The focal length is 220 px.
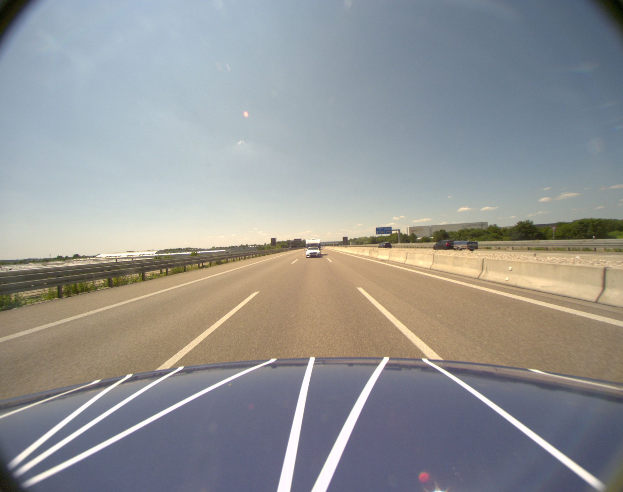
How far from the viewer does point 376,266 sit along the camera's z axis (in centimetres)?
1532

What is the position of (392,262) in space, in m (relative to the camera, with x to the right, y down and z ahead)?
(6.28, 1.14, 17.20)

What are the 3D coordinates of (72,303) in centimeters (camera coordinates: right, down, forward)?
(-817, 185, 743)

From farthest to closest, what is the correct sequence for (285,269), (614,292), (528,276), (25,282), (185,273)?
(185,273), (285,269), (25,282), (528,276), (614,292)

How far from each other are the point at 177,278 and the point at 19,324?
7.45m

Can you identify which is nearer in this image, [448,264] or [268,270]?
[448,264]

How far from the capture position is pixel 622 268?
231 inches

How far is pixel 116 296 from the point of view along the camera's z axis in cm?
826

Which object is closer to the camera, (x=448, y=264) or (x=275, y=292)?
(x=275, y=292)

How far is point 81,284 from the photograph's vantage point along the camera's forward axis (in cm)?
871

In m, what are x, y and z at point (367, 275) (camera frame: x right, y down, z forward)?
(2.75, 1.39, 11.07)

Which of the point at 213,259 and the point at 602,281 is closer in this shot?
the point at 602,281

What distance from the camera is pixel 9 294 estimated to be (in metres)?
6.72

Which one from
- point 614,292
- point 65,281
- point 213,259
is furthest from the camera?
point 213,259

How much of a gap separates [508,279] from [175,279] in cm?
1517

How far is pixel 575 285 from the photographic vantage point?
5.37m

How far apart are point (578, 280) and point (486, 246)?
22.9 metres

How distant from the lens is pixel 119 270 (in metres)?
10.7

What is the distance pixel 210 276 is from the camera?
13164mm

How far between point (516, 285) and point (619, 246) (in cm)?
2164

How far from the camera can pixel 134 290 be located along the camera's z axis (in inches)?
367

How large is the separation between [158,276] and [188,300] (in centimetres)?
1026

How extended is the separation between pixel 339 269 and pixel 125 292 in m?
10.8
